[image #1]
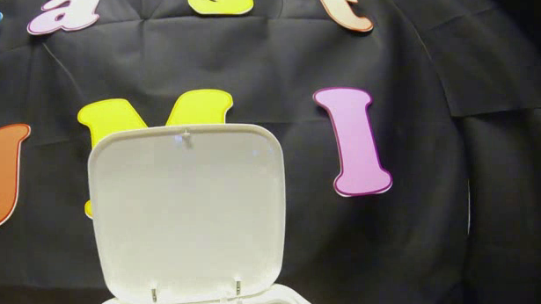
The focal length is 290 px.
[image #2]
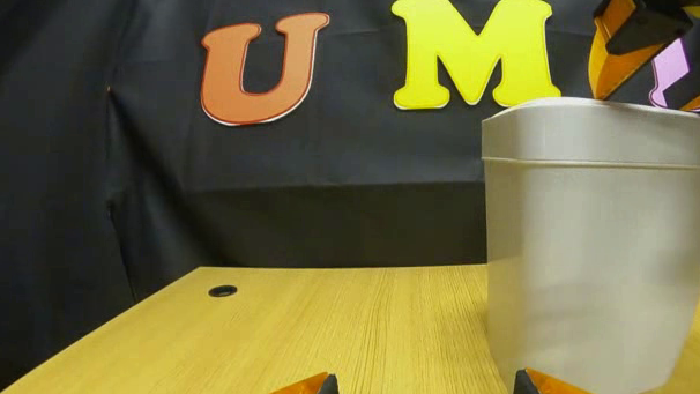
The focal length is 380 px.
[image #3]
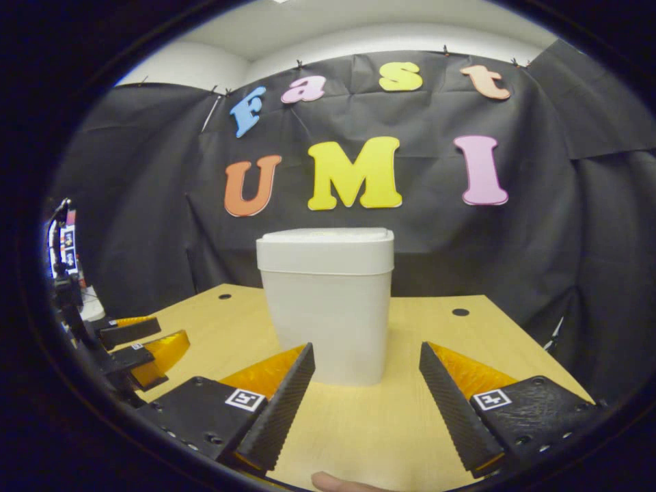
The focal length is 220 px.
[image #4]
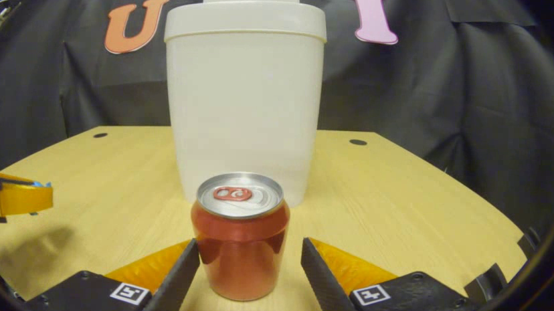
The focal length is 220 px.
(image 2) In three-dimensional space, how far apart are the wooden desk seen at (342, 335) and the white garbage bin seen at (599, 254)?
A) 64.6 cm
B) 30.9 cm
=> B
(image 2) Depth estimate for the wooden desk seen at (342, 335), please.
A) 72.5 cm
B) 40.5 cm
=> B
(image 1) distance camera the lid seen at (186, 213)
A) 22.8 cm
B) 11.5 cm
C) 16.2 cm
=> A
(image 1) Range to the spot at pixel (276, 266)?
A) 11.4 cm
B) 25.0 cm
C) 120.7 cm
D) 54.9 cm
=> B
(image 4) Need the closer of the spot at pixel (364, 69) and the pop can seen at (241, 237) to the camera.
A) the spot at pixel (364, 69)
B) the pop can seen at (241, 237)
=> B
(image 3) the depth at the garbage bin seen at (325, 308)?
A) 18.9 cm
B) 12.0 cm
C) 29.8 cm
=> C
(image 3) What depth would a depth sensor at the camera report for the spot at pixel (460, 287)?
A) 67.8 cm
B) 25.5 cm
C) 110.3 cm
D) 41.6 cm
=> A
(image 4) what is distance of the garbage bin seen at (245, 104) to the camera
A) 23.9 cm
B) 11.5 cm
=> A
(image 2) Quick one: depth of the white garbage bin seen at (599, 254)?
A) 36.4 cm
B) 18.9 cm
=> B
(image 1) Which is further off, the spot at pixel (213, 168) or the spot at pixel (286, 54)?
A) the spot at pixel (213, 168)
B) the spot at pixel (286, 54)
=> B
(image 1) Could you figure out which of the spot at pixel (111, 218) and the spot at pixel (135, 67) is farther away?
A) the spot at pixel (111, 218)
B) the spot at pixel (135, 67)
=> B
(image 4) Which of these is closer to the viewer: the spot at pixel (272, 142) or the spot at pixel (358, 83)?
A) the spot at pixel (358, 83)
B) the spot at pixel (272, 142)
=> B
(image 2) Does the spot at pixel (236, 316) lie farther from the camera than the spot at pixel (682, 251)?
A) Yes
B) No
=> A
